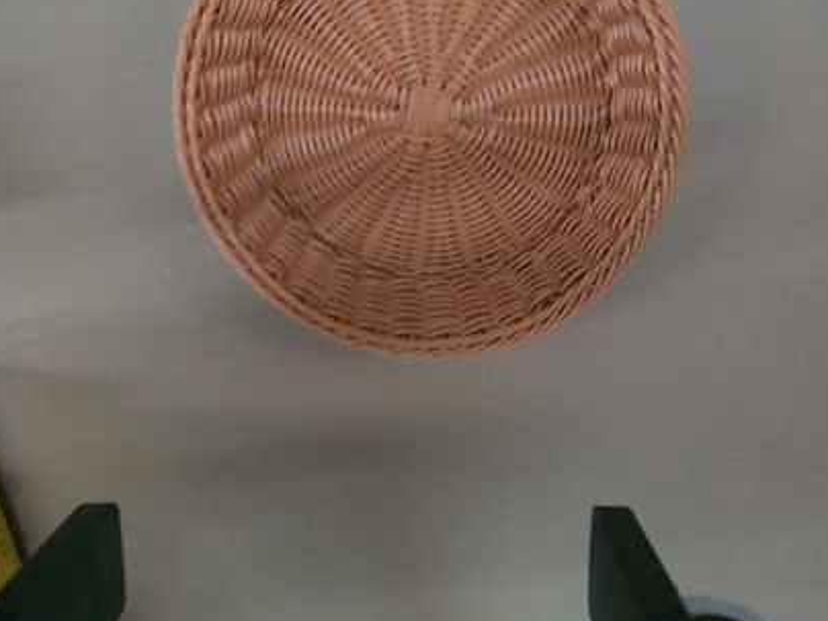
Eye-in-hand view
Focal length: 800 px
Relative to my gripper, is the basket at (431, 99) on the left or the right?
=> right
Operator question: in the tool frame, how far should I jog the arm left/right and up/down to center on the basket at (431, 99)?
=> right by 2.0 centimetres, up by 9.7 centimetres
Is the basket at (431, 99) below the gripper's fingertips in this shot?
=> no
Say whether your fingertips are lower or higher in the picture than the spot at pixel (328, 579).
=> higher
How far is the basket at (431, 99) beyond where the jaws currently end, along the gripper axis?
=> approx. 34.7 centimetres
